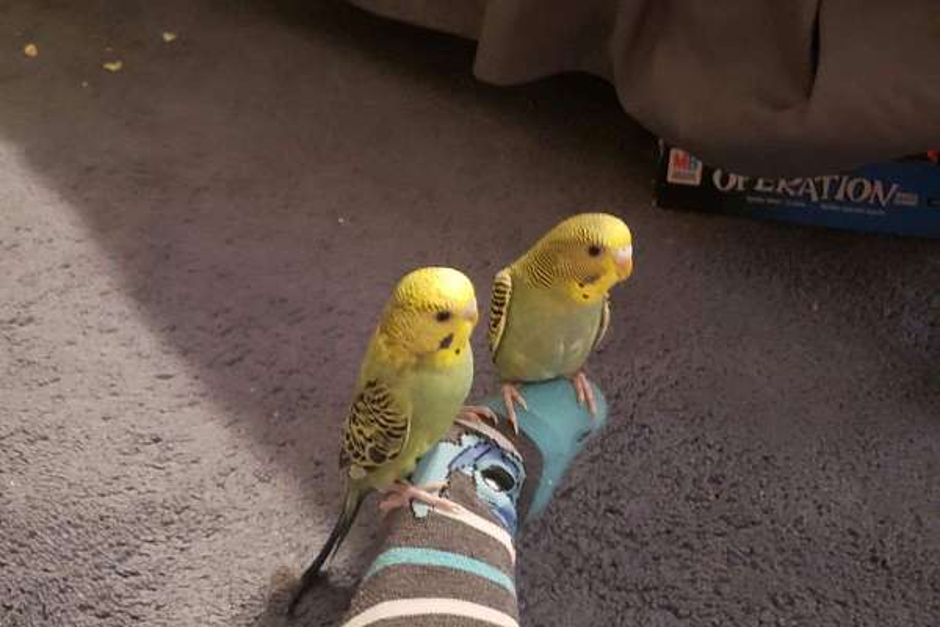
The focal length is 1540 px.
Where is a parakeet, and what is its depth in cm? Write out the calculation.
Pixel: (404, 394)
Endpoints: (292, 610), (451, 268)
Apparent size = √((451 - 292)² + (610 - 268)²) = 377 px
Actual size ≈ 16.5 cm
Depth = focal length · actual size / apparent size = 1540 · 16.5 / 377 = 67.4 cm
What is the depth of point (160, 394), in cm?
91.9
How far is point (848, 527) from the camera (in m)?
0.867
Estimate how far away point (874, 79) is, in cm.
93.9
